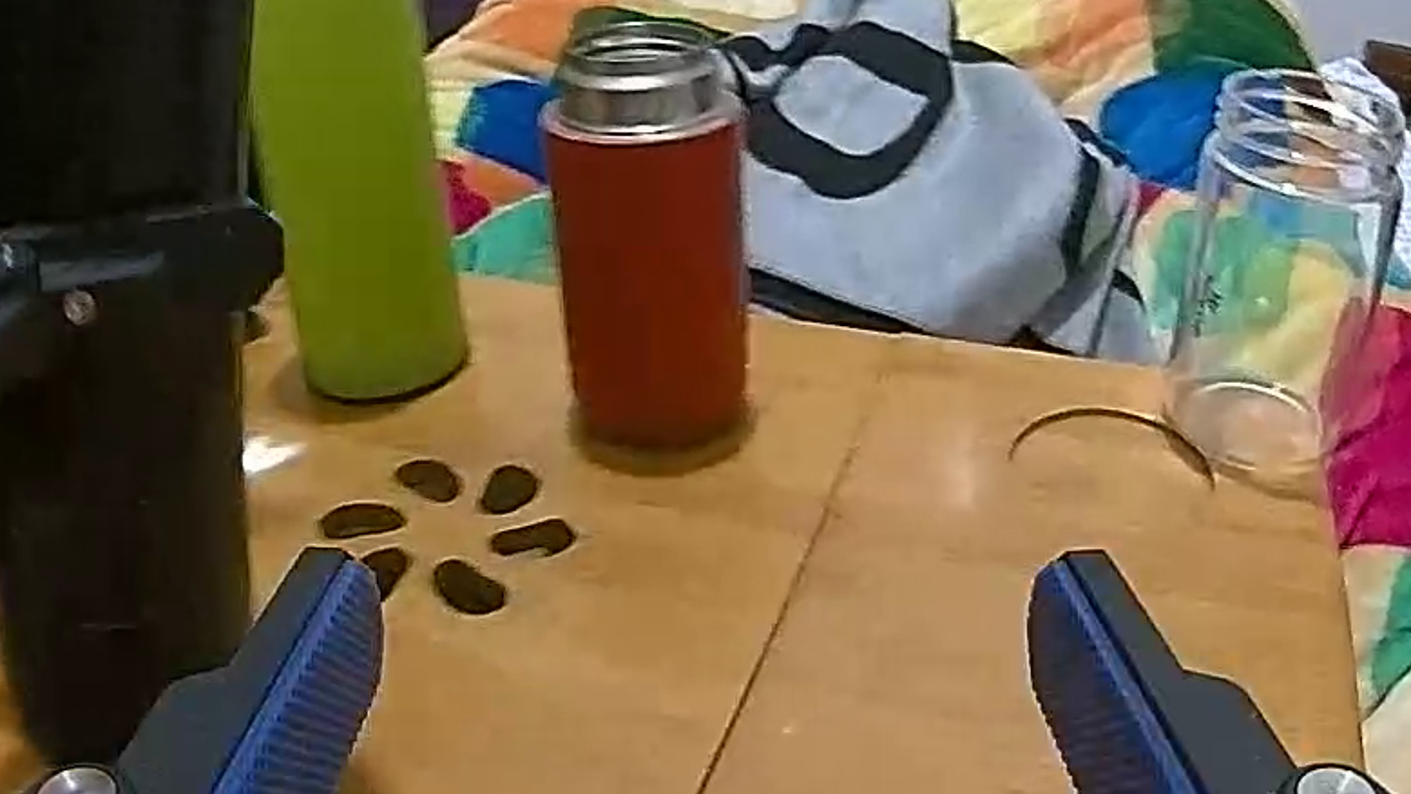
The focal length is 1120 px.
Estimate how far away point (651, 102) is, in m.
0.317
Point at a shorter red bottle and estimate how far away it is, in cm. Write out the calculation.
Pixel: (643, 122)
Edge pixels: (557, 239), (741, 233)
Apparent size = √((741 − 557)² + (239 − 233)²) = 184 px
Real size ≈ 5.6 cm
Depth = focal length × real size / apparent size = 1120 × 5.6 / 184 = 34.1 cm
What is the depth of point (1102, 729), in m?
0.093
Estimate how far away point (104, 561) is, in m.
0.180
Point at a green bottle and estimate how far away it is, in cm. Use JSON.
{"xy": [341, 38], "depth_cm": 34.0}
